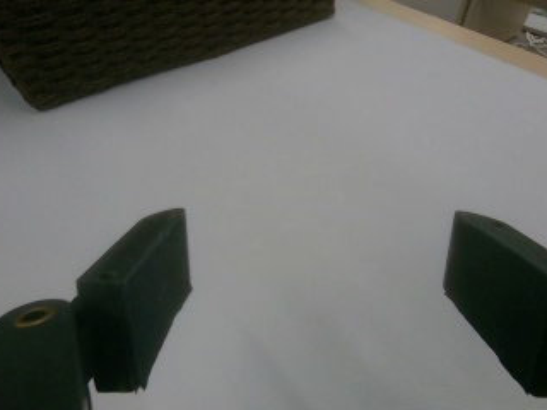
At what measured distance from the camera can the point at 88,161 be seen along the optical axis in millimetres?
302

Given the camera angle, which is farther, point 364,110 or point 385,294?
point 364,110

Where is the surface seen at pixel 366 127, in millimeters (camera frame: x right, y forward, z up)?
(81, 320, 67)

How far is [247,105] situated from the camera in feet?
1.149

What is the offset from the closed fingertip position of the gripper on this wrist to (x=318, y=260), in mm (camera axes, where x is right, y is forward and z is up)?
(16, 116, -28)

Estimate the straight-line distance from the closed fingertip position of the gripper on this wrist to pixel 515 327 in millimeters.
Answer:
56

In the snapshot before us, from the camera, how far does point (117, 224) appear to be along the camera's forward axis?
0.835 ft

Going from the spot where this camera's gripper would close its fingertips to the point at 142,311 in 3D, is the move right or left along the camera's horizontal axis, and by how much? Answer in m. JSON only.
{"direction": "left", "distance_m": 0.038}

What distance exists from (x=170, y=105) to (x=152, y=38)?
0.252 ft

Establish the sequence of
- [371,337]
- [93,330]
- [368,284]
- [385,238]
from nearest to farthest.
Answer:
[93,330] → [371,337] → [368,284] → [385,238]

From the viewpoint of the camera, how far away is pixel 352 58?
0.408 m

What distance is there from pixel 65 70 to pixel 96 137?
0.260 feet

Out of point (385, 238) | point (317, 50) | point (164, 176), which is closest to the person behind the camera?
point (385, 238)

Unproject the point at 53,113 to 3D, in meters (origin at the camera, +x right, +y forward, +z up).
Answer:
(-0.206, 0.352, 0.086)

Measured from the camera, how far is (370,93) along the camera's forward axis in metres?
0.359

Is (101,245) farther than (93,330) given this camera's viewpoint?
Yes

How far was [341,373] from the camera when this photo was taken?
0.182 m

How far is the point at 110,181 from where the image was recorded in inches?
11.19

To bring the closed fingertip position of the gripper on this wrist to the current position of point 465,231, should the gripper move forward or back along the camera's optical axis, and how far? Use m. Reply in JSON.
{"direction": "back", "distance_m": 0.021}

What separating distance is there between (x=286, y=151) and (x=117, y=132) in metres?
0.150

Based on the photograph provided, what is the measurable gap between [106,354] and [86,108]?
13.48 inches

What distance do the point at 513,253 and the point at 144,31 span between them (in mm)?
381

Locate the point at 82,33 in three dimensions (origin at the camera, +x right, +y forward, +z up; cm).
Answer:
(-17.1, 33.7, 15.5)

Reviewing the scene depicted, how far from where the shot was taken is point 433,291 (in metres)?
0.209

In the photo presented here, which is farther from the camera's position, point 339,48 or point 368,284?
point 339,48

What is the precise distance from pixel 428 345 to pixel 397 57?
0.329 metres

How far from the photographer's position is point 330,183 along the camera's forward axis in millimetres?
274
